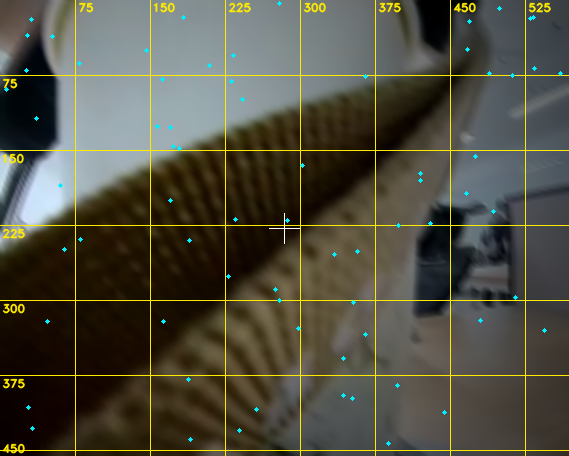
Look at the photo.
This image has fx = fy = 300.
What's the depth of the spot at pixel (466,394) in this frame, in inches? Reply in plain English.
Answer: The camera sees the spot at pixel (466,394) at a depth of 8.2 inches.
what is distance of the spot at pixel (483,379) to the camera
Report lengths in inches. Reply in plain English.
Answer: Along the camera's viewing axis, the spot at pixel (483,379) is 9.1 inches out.
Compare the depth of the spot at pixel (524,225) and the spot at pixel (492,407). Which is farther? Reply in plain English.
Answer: Out of the spot at pixel (524,225) and the spot at pixel (492,407), the one further from the camera is the spot at pixel (524,225).
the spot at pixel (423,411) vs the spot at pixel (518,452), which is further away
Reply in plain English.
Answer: Between the spot at pixel (423,411) and the spot at pixel (518,452), the object deeper in the scene is the spot at pixel (423,411).
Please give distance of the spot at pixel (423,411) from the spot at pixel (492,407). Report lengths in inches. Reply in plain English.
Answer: The real-world distance between the spot at pixel (423,411) and the spot at pixel (492,407) is approximately 2.3 inches.
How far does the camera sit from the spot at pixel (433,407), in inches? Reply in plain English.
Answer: From the lens, the spot at pixel (433,407) is about 7.6 inches away.
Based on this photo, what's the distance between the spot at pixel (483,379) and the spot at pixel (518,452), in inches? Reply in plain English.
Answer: Taking depth into account, the spot at pixel (483,379) and the spot at pixel (518,452) are 4.7 inches apart.
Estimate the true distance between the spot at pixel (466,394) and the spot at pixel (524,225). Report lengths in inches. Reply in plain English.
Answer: Going straight from the spot at pixel (466,394) to the spot at pixel (524,225) covers 21.9 inches.
